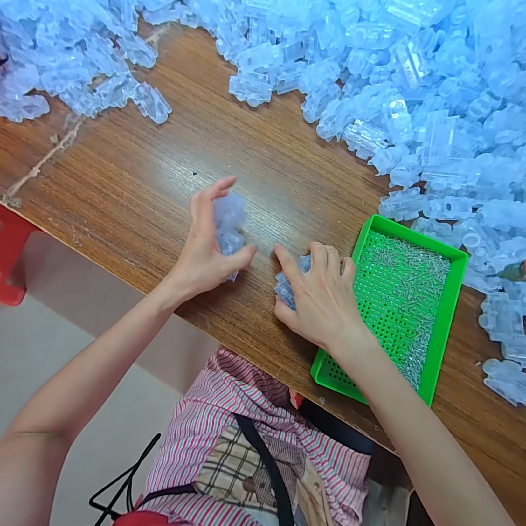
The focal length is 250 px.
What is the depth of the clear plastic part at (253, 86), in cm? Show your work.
Edge pixels: (228, 88), (272, 88)
Actual span ≈ 7.2 cm
Span in pixels = 272 - 228 = 44 px
Depth = focal length * actual span / span in pixels = 250 * 7.2 / 44 = 40.9 cm
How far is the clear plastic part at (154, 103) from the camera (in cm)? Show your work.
Edge pixels: (138, 85), (164, 122)
Actual span ≈ 7.3 cm
Span in pixels = sqrt((164 - 138)^2 + (122 - 85)^2) = 45 px
Depth = focal length * actual span / span in pixels = 250 * 7.3 / 45 = 40.6 cm
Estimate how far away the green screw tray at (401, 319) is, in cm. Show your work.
Edge pixels: (425, 235), (364, 403)
Actual span ≈ 25.2 cm
Span in pixels = sqrt((425 - 364)^2 + (403 - 235)^2) = 179 px
Depth = focal length * actual span / span in pixels = 250 * 25.2 / 179 = 35.2 cm
